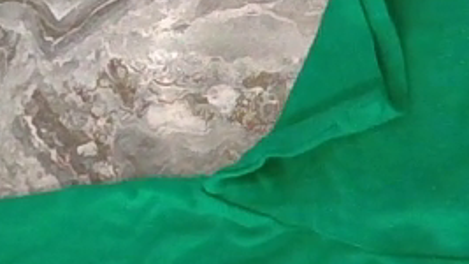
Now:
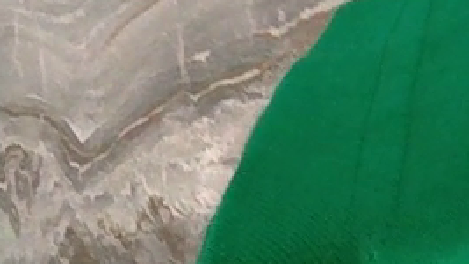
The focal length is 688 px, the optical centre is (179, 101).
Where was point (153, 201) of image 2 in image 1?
[113, 62]
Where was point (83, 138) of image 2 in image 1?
[60, 16]
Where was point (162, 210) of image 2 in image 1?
[119, 68]
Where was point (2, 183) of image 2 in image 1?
out of view
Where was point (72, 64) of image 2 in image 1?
out of view
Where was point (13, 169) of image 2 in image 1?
out of view
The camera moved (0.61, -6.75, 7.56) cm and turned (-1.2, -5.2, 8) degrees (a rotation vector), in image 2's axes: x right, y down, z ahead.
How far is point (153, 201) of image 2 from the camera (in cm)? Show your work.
Same point in image 1: (113, 62)
Lens distortion: small
Without the rotation = (113, 62) rotated by (1.2, 5.2, -8) degrees = (170, 53)
Parallax in y = 53 - 201 = -148 px
Pixels from centre = 53 - 101 = -48 px
Depth = (focal length * move down - pixels from centre * move ahead) / parallax = (688 * (-6.75) - (-48) * 7.56) / (-148) = (-4644 - (-362.88)) / (-148) = -4281.12 / (-148) = 28.9 cm
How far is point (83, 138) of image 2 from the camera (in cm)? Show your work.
Same point in image 1: (60, 16)
Lens distortion: small
Without the rotation = (60, 16) rotated by (1.2, 5.2, -8) degrees = (112, 15)
Parallax in y = 15 - 138 = -123 px
Pixels from centre = 15 - 101 = -86 px
Depth = (focal length * move down - pixels from centre * move ahead) / parallax = (688 * (-6.75) - (-86) * 7.56) / (-123) = (-4644 - (-650.16)) / (-123) = -3993.84 / (-123) = 32.5 cm
